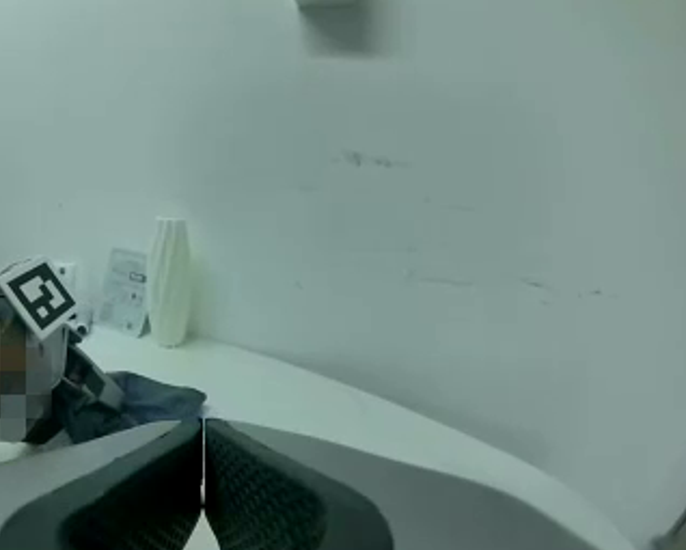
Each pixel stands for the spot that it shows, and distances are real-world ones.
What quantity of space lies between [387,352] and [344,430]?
15.0 centimetres

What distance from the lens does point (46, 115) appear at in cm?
43.4

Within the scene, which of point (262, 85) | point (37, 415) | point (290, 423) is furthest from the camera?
point (262, 85)

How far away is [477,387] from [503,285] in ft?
0.508

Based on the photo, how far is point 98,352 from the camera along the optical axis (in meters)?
0.396

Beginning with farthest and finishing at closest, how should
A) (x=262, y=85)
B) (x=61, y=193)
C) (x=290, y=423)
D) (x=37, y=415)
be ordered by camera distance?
(x=61, y=193), (x=262, y=85), (x=290, y=423), (x=37, y=415)

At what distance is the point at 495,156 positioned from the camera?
0.449 m

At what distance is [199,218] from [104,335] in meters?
0.265

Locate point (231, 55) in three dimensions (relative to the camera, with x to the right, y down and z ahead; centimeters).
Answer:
(-14.2, -33.7, 42.0)

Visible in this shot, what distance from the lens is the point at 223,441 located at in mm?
89

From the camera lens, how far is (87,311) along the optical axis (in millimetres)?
479

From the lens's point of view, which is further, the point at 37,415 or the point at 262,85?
the point at 262,85

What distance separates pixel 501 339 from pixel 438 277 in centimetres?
13.5

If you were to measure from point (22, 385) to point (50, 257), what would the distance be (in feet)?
1.664

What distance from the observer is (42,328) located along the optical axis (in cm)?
18.2

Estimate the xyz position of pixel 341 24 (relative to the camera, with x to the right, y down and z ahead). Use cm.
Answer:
(2.5, -34.8, 41.1)

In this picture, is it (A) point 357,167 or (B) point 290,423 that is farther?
(A) point 357,167

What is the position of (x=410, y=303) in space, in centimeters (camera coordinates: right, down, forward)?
(9.7, 3.9, 49.4)

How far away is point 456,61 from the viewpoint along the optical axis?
0.423 metres

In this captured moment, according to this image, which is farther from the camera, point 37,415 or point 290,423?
point 290,423

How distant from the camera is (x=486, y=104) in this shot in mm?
435

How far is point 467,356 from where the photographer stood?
1.663 ft

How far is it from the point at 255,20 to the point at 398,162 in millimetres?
298
